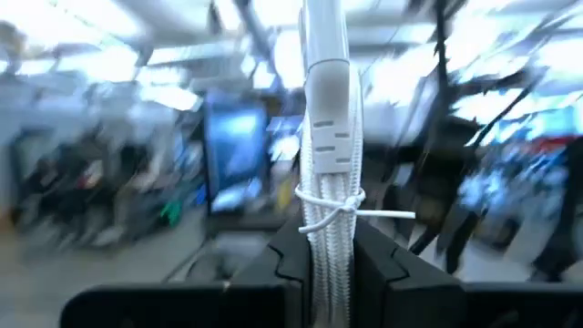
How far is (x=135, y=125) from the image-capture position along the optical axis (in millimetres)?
4331

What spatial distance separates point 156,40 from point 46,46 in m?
1.313

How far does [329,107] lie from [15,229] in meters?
5.688

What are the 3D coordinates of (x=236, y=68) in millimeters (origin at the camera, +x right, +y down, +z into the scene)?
(-807, -1381, 4136)

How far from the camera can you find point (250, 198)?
4.485 feet

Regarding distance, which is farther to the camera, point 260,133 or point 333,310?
point 260,133

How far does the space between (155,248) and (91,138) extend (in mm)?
1853

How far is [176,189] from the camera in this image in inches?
178.20

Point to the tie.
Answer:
(349, 207)

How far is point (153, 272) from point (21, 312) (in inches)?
42.14

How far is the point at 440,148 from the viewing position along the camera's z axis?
1.155 ft

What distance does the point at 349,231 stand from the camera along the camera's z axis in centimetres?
8.1

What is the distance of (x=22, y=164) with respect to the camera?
4019 millimetres

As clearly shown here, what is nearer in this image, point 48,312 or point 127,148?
point 48,312

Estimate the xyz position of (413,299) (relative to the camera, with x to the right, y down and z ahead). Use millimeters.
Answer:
(19, 22, 48)

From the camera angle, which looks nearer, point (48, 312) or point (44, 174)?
point (48, 312)

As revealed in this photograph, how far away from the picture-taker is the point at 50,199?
4127mm

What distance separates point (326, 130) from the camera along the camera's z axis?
0.279ft
